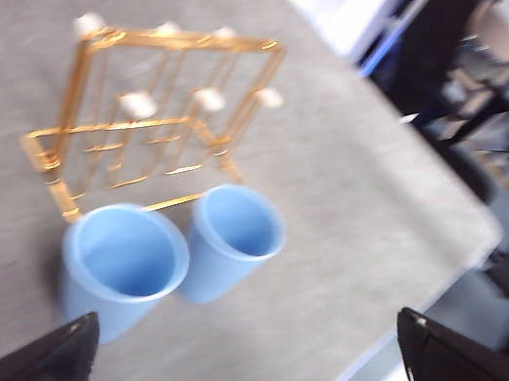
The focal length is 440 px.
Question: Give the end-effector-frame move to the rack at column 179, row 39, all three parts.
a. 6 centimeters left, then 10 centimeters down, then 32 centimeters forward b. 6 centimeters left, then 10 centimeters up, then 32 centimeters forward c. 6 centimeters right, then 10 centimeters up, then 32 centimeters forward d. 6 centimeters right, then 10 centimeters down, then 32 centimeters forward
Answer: b.

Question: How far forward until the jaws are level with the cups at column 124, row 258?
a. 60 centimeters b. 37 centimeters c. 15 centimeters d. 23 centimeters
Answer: d.

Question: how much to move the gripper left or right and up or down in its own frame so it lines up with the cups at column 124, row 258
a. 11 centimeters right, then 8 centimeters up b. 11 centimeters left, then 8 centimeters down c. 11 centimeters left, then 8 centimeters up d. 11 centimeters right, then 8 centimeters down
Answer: b.

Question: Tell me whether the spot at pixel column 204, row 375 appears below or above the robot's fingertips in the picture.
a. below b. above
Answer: a.

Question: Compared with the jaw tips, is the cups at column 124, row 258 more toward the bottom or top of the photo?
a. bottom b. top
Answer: b.

